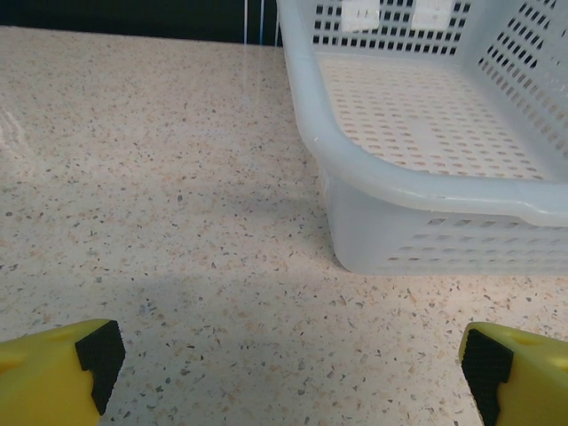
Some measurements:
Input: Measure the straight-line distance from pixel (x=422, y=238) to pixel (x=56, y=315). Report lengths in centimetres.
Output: Approx. 17.4 centimetres.
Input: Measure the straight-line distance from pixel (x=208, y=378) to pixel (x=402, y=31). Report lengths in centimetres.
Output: Approx. 38.0 centimetres.
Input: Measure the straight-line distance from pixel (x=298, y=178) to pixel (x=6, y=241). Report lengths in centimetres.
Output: Approx. 18.0 centimetres.
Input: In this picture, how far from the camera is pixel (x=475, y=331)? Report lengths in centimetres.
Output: Approx. 8.6 centimetres.
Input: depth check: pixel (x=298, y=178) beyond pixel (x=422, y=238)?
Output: Yes.
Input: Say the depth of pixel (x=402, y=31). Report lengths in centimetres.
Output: Approx. 36.8 centimetres.
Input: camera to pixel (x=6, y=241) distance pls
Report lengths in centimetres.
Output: Approx. 19.1 centimetres.
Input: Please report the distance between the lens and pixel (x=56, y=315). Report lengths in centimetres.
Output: Approx. 16.7 centimetres.
